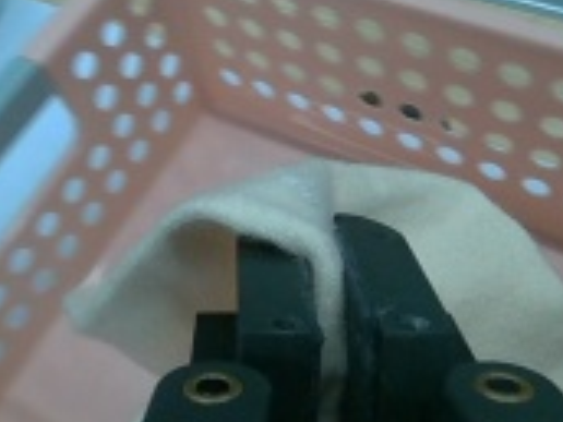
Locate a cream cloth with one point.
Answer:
[450, 253]

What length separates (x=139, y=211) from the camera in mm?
278

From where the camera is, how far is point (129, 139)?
10.23 inches

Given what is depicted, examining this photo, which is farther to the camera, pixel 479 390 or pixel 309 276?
pixel 309 276

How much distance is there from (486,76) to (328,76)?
5.7 cm

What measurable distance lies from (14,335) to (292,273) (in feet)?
0.591

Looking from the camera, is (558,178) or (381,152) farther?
(381,152)

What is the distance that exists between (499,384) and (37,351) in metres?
0.213

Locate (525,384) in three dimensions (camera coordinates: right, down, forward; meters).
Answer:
(0.025, 0.018, 0.073)

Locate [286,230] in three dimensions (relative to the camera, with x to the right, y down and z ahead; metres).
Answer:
(0.001, 0.003, 0.098)

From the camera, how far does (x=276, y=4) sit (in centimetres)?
23.3

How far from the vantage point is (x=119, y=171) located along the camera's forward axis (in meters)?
0.264

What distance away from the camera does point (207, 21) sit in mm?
258

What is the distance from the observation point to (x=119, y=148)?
0.843 feet

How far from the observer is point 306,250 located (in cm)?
9.7

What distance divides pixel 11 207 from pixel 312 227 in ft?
0.741

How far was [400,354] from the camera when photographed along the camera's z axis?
0.254 ft

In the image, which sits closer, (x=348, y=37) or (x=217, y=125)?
(x=348, y=37)
